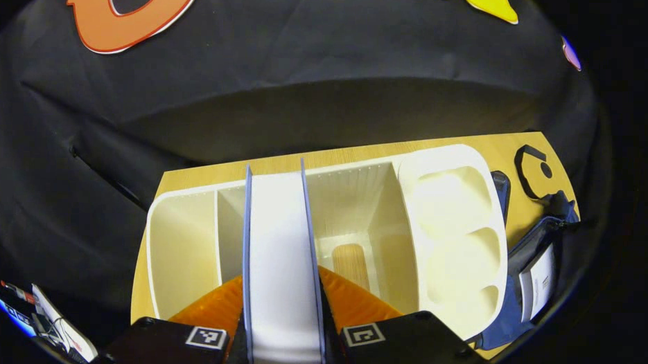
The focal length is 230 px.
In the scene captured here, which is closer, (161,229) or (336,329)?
(336,329)

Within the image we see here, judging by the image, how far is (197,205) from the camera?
0.20m

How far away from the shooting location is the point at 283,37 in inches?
9.50

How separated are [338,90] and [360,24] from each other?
130 mm

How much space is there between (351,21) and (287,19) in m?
0.09

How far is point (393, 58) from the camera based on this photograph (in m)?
0.28

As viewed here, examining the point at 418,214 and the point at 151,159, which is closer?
the point at 418,214

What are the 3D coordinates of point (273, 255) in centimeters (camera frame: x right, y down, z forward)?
(-2.8, 4.8, 11.7)

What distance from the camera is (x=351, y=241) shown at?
1.076 ft

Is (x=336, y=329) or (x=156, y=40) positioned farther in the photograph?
(x=156, y=40)

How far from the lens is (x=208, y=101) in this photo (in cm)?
31.1

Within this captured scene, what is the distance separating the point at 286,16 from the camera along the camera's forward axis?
21.3 centimetres

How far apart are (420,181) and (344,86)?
22.0cm

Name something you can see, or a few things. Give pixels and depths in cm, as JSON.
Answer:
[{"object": "book", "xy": [284, 285], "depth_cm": 10.5}, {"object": "white bookshelf", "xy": [193, 250], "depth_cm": 21.5}]

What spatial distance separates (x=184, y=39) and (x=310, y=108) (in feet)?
0.82

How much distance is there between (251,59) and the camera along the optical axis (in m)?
0.26

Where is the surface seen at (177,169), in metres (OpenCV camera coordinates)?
(-0.386, -0.038, 0.485)

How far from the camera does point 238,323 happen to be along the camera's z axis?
0.07m
